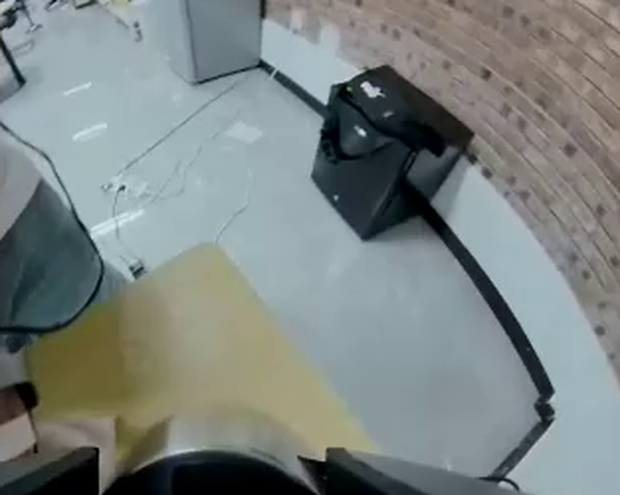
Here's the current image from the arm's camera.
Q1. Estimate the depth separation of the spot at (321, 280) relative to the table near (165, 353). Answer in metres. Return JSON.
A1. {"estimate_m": 0.94}

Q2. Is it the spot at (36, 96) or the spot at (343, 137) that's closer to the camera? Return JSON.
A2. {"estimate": "spot at (343, 137)"}

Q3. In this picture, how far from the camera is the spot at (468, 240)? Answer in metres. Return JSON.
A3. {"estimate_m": 1.36}

